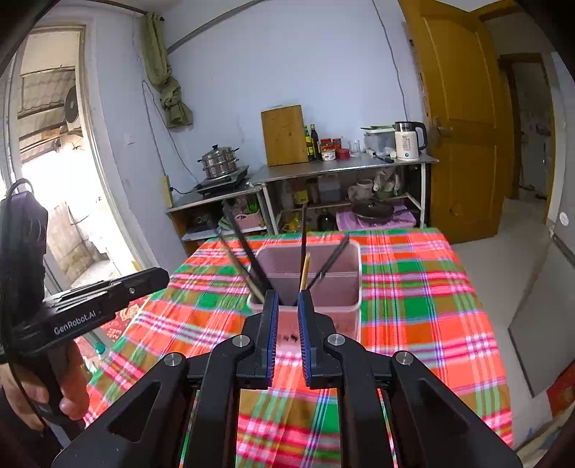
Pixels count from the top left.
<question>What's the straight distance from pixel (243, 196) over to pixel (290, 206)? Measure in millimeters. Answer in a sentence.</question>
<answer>Pixel (243, 196) and pixel (290, 206) are 412 millimeters apart.</answer>
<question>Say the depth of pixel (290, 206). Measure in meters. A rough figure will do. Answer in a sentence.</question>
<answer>Pixel (290, 206) appears at a camera distance of 1.68 meters.</answer>
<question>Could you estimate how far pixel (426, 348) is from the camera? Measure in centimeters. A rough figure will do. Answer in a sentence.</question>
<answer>The distance between the lens and pixel (426, 348) is 25 centimeters.</answer>
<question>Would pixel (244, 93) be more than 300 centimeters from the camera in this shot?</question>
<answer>No</answer>
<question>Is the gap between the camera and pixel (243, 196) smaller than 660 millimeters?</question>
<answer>No</answer>
